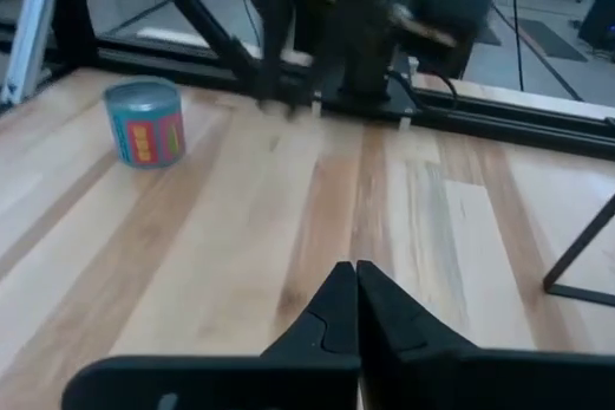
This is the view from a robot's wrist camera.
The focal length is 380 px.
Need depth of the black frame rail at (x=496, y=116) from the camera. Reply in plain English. Roughly 0.496 meters from the viewpoint.
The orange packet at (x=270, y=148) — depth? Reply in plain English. No orange packet in view, so I can't say.
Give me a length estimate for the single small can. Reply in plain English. around 0.087 meters
